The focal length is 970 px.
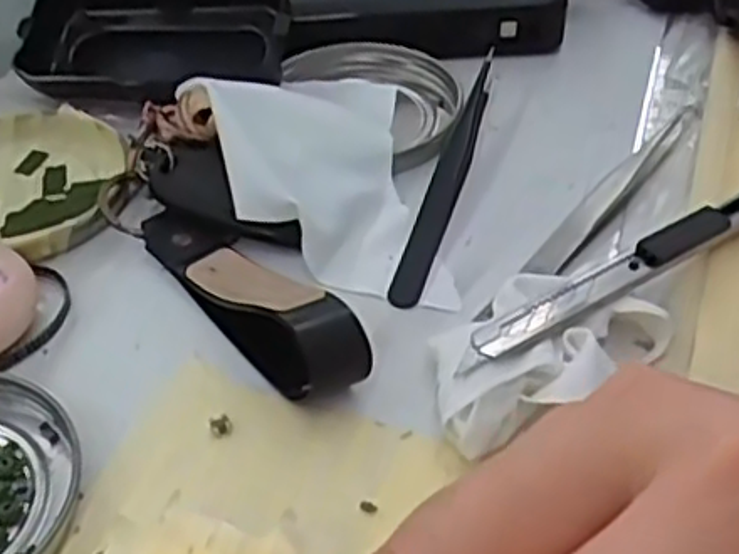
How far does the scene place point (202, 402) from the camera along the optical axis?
10.86 inches

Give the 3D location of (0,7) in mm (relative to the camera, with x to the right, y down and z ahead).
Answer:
(-148, -108, 385)

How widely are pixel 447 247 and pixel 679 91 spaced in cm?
13.1

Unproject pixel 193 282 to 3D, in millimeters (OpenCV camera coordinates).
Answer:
(-56, 2, 306)

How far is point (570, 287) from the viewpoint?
28.8 cm

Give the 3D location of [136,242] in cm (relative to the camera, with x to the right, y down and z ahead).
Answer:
(-7.8, -1.2, 32.5)

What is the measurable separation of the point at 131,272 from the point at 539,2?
20.1cm

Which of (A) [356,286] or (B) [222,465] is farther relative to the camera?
(A) [356,286]

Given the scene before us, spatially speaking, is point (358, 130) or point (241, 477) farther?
point (358, 130)

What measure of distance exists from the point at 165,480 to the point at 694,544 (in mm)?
168

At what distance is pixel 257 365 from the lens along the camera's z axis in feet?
0.93

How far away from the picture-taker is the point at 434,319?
0.30 metres

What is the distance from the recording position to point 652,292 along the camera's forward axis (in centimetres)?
29.1

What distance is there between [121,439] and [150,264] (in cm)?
7.1

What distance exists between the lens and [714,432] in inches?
5.19

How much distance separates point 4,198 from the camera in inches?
13.69

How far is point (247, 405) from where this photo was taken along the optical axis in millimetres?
275

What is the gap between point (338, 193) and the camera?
32.9cm

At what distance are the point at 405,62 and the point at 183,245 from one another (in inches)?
5.32

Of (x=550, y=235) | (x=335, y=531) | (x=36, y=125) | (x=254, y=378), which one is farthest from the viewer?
(x=36, y=125)

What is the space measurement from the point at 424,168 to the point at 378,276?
0.189 feet

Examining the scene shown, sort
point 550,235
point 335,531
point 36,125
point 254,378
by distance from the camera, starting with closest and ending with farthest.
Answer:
point 335,531 → point 254,378 → point 550,235 → point 36,125
